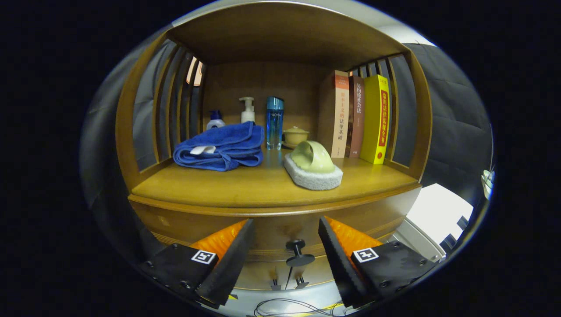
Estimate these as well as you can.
If you measured from the camera, would the yellow book at x=376, y=119 or the deep blue towel at x=221, y=149 be closer? Reply in plain English.
=> The yellow book at x=376, y=119 and the deep blue towel at x=221, y=149 differ in depth, and the closer of them is the deep blue towel.
If you measured from the camera, would the honey-brown wooden countertop at x=263, y=187 or the surface at x=344, y=229 be closer? Reply in plain English.
=> The honey-brown wooden countertop at x=263, y=187 and the surface at x=344, y=229 differ in depth, and the closer of them is the surface at x=344, y=229.
If you measured from the camera, would the surface at x=311, y=70 or the surface at x=333, y=171 be closer? Reply in plain English.
=> The surface at x=311, y=70 and the surface at x=333, y=171 differ in depth, and the closer of them is the surface at x=333, y=171.
If you measured from the camera, would the surface at x=312, y=119 or the pale green scrubber at x=312, y=165 be closer? Reply in plain English.
=> The surface at x=312, y=119 and the pale green scrubber at x=312, y=165 differ in depth, and the closer of them is the pale green scrubber at x=312, y=165.
If you measured from the camera, would the surface at x=347, y=134 or the surface at x=280, y=185 be closer? Reply in plain English.
=> The surface at x=347, y=134 and the surface at x=280, y=185 differ in depth, and the closer of them is the surface at x=280, y=185.
